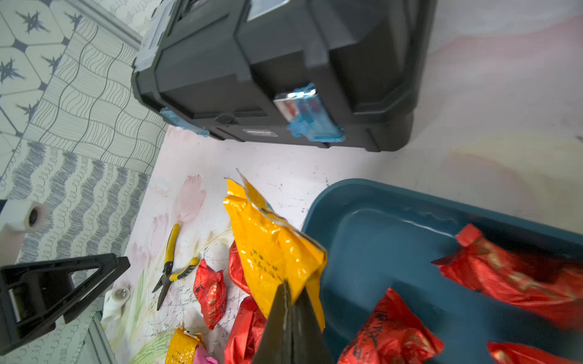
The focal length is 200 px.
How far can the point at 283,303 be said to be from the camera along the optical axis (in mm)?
78

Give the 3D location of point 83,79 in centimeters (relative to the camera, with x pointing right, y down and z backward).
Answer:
(-52.4, -23.6, -52.0)

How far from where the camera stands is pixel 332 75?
13.1 cm

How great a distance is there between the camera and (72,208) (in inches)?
20.70

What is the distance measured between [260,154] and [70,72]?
0.54 metres

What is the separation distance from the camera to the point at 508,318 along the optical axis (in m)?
0.16

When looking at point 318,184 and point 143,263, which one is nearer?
point 318,184

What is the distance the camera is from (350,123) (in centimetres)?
17.2

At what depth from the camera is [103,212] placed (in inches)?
22.73

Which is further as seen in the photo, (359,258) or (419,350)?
(359,258)

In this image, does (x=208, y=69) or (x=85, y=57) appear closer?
(x=208, y=69)

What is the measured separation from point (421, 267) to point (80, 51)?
0.82 m

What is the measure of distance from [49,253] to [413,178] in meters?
0.80

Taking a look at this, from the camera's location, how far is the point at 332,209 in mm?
236

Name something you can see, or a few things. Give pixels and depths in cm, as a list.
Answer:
- toolbox [284, 62]: 14.7 cm

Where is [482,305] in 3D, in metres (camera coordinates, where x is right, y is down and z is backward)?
(0.162, 0.099, -0.170)

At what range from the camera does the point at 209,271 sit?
1.044 feet

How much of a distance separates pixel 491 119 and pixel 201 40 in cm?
29.3
